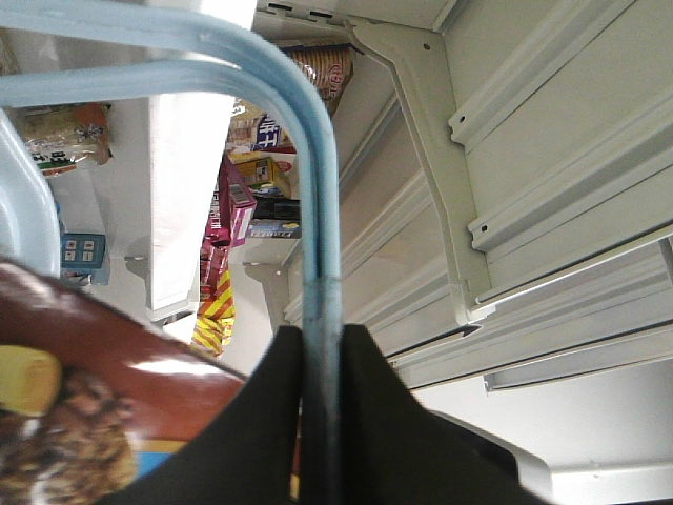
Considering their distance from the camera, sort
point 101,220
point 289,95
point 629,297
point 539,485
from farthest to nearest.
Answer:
point 101,220 → point 629,297 → point 539,485 → point 289,95

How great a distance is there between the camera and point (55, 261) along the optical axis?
210 millimetres

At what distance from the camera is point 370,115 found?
72.9 centimetres

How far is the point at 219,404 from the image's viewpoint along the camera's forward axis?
167mm

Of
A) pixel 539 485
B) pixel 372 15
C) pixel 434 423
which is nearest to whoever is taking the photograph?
pixel 434 423

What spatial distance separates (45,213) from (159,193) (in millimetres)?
48

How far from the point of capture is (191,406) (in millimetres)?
134

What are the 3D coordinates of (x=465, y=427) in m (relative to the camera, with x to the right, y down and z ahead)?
(0.089, 0.121, 0.331)

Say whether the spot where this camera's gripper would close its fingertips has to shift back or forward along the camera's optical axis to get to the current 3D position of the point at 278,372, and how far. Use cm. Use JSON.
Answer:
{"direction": "back", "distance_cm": 2.8}

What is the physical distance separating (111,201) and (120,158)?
18.5 centimetres

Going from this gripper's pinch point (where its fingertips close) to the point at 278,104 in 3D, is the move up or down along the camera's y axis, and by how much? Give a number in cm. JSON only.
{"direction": "up", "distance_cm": 5.7}

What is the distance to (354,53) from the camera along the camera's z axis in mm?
620

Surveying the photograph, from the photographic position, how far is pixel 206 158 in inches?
9.04

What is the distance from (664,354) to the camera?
72.7cm

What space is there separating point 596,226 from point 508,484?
1.182ft

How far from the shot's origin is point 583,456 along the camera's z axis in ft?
5.46

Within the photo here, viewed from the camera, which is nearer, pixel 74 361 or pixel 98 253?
pixel 74 361

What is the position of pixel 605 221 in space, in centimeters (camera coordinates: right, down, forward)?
(20.0, -1.1, 37.2)

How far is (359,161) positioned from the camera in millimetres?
830

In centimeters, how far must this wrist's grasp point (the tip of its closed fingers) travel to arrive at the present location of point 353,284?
77.9

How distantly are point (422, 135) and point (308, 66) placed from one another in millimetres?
157

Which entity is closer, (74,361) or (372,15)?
(74,361)

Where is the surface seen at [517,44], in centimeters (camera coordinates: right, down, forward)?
(17.2, -17.1, 46.4)

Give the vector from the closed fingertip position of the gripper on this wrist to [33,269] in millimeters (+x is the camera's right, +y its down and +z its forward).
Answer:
(-72, -22, 8)

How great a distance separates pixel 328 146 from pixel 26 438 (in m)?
0.10

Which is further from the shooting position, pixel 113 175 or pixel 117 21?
pixel 113 175
